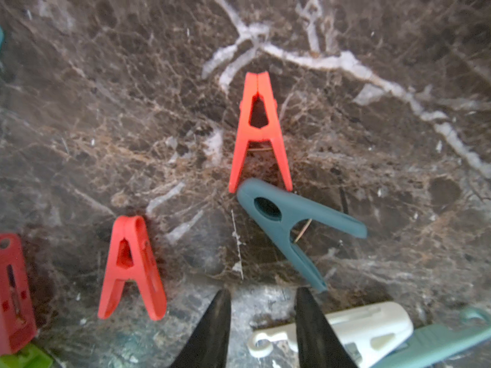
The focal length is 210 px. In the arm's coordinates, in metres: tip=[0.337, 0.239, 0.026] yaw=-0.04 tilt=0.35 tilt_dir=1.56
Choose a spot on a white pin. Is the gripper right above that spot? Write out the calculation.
White pin: pixel (370, 328)
Going straight down, the gripper lands at: (263, 283)
Gap right in the picture ≈ 0.052 m
Gap up in the picture ≈ -0.014 m
Picture right, in the arm's axes = (cos(yaw), sin(yaw)) = (cos(-0.04), sin(-0.04)) = (0.999, -0.040)
Picture up, in the arm's axes = (-sin(yaw), cos(yaw)) = (0.040, 0.999)
Move = gap right × picture right + gap up × picture up = 0.052 × (0.999, -0.040) + (-0.014) × (0.040, 0.999) = (0.051, -0.016) m
New position = tip + move = (0.337, 0.239) + (0.051, -0.016) = (0.388, 0.223) m
Length of the move = √(0.051² + (-0.016)²) = 0.053 m
Lined up (within 0.02 m)? 0.053 ≥ 0.02, so no
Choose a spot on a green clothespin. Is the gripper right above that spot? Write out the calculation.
Green clothespin: pixel (434, 343)
Going straight down, the gripper lands at: (263, 283)
Gap right in the picture ≈ 0.085 m
Gap up in the picture ≈ -0.023 m
Picture right, in the arm's axes = (cos(yaw), sin(yaw)) = (cos(-0.04), sin(-0.04)) = (0.999, -0.040)
Picture up, in the arm's axes = (-sin(yaw), cos(yaw)) = (0.040, 0.999)
Move = gap right × picture right + gap up × picture up = 0.085 × (0.999, -0.040) + (-0.023) × (0.040, 0.999) = (0.084, -0.026) m
New position = tip + move = (0.337, 0.239) + (0.084, -0.026) = (0.421, 0.213) m
Length of the move = √(0.084² + (-0.026)²) = 0.088 m
Lined up (within 0.02 m)? 0.088 ≥ 0.02, so no
